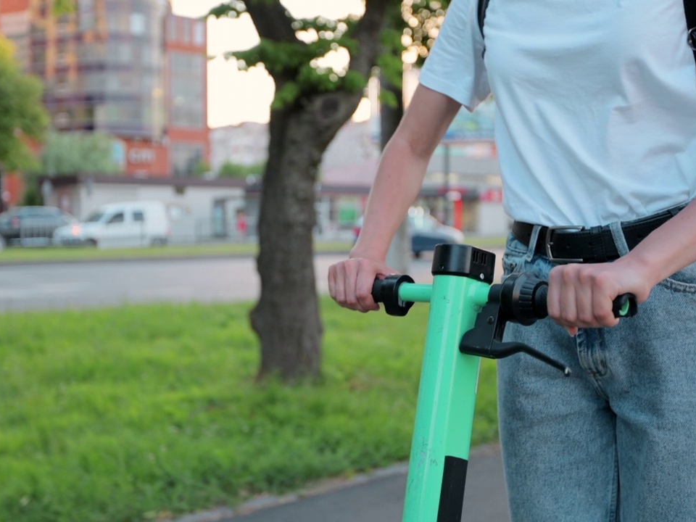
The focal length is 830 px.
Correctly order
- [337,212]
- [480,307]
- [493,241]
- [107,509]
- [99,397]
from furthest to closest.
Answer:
[337,212] → [493,241] → [99,397] → [107,509] → [480,307]

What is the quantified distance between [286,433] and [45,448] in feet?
3.87

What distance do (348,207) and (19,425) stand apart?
136 ft

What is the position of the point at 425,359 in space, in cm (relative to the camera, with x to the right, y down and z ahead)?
(10, 13, 111)

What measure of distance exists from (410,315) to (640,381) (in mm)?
7785

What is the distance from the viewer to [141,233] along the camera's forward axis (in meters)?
30.4

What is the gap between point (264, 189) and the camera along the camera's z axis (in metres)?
5.48

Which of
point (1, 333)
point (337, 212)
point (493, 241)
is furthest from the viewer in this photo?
point (337, 212)

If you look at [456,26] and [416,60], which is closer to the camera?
[456,26]

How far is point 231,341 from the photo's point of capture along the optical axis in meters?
7.11

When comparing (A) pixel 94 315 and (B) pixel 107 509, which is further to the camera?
(A) pixel 94 315

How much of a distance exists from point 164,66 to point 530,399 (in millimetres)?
66849

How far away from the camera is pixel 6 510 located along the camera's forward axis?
10.5ft

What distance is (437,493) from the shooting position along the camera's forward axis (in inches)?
42.7

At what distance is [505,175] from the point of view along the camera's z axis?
1456mm

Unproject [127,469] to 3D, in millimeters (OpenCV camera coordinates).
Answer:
(-970, 919, 3622)

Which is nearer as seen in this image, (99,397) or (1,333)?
(99,397)

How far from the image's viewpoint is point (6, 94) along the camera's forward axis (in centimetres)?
3404

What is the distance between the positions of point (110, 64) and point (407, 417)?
62.5 metres

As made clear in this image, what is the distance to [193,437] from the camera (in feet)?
13.8

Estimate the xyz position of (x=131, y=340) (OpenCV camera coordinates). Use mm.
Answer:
(-1889, 693, 7175)

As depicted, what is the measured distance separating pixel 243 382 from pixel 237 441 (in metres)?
1.43

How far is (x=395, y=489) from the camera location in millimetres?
3640
